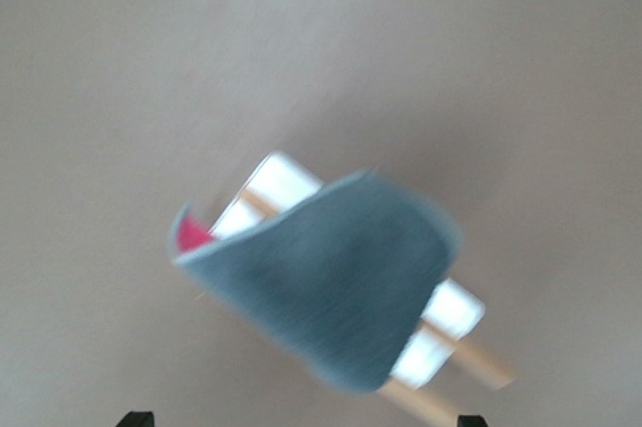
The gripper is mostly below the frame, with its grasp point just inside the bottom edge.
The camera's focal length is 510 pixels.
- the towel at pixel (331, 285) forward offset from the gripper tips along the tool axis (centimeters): 13.7
